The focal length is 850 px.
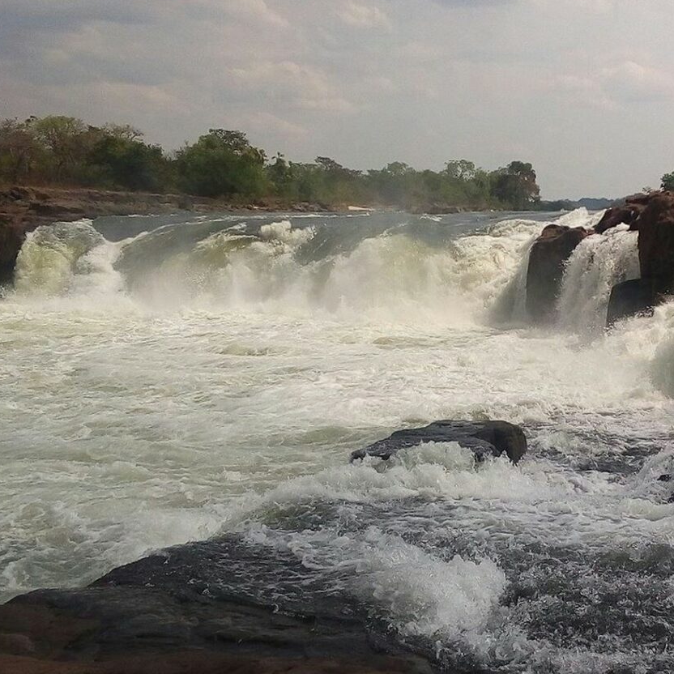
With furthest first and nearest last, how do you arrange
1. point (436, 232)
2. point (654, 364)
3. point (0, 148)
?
point (0, 148), point (436, 232), point (654, 364)

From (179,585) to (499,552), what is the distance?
1.97 m

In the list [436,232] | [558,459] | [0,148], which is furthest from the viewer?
[0,148]

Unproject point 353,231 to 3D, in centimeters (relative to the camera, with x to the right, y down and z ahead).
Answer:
(44, -282, 2258)

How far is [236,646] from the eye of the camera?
4.14 m

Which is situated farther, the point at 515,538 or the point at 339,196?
the point at 339,196

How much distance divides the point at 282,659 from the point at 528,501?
9.77 feet

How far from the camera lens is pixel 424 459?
23.5ft

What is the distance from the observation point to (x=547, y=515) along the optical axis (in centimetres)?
605

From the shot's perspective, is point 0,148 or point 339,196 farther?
point 339,196

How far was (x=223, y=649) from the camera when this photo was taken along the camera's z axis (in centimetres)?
410

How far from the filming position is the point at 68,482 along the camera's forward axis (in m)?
7.43

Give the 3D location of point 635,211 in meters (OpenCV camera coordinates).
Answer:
(5.83, -2.46, 16.59)

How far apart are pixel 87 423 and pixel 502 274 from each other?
11960 millimetres

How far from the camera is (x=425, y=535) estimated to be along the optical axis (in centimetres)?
562

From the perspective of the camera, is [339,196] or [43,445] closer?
[43,445]

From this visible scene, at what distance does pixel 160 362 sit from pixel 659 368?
23.8 feet

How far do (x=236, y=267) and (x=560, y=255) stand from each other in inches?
324

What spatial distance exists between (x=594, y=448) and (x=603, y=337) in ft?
19.8

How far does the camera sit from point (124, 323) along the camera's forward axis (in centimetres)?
1759

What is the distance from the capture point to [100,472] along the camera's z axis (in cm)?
774

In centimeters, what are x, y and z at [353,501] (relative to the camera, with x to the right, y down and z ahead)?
(12, 124, 638)

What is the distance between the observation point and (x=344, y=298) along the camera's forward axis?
19523mm
